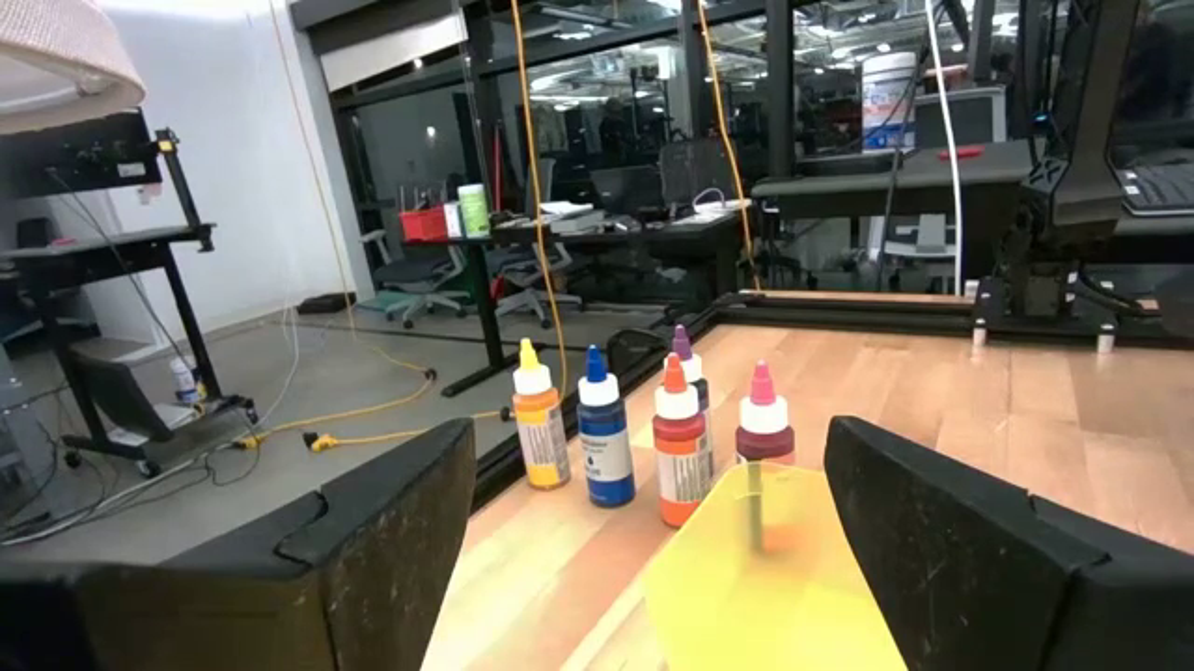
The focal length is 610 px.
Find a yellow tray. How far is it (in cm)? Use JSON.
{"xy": [760, 602], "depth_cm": 34.6}
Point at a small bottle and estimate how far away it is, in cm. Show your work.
Pixel: (603, 409)
Endpoints: (591, 345), (614, 506)
Size in the image = sqrt((614 - 591)^2 + (506 - 345)^2) = 163 px
Physical size: about 12.3 cm
Distance from the camera = focal length * physical size / size in the image = 610 * 12.3 / 163 = 46.0 cm
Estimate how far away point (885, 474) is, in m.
0.092
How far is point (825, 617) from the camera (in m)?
0.329
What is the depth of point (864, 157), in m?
1.165
